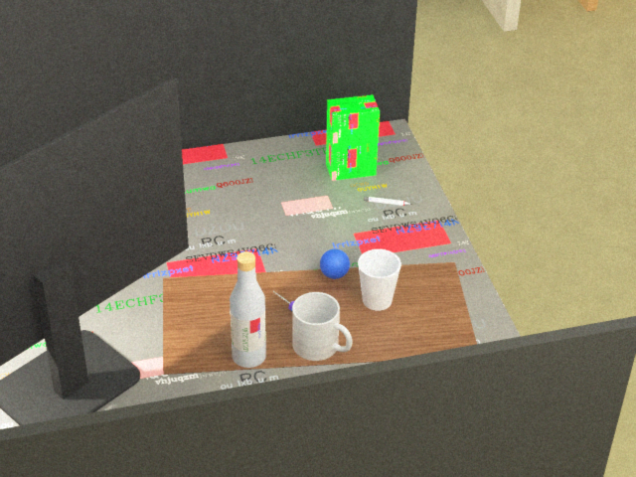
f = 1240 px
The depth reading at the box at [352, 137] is 2.53 meters.
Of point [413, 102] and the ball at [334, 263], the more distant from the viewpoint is point [413, 102].
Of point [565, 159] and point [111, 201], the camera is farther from point [565, 159].
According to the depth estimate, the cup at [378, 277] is 2.23 meters from the camera.
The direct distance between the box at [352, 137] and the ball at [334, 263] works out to 0.33 meters.
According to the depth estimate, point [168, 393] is 2.13 meters from the camera.
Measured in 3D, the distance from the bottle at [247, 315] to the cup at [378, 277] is 0.27 meters.
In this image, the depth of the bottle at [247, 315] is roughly 2.10 meters.
